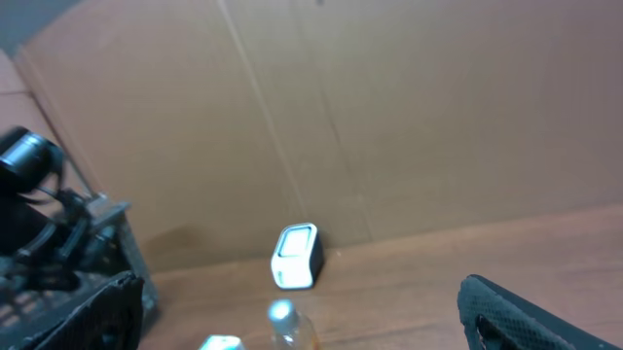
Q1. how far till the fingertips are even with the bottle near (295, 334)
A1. 18.2 cm

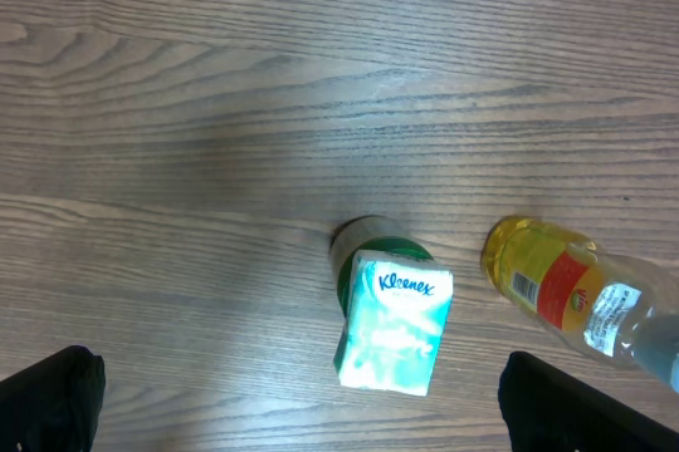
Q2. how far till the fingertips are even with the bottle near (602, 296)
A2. 10.2 cm

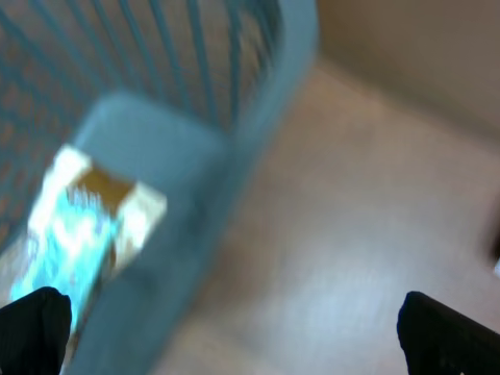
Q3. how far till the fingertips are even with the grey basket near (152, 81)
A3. 32.9 cm

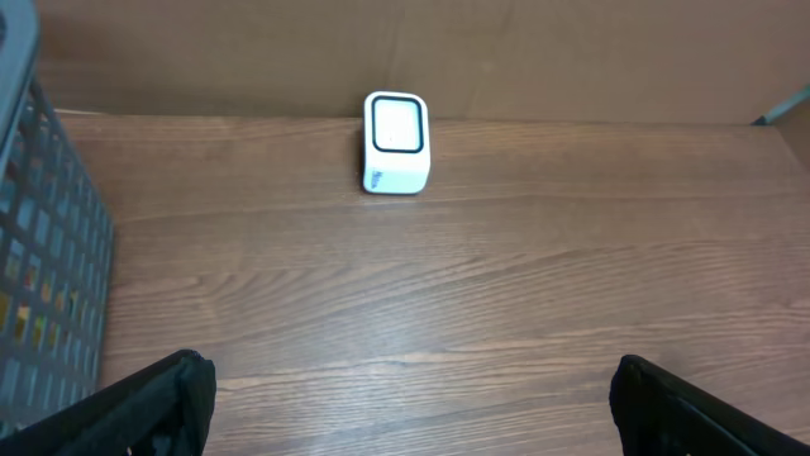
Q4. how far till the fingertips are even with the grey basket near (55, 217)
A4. 22.0 cm

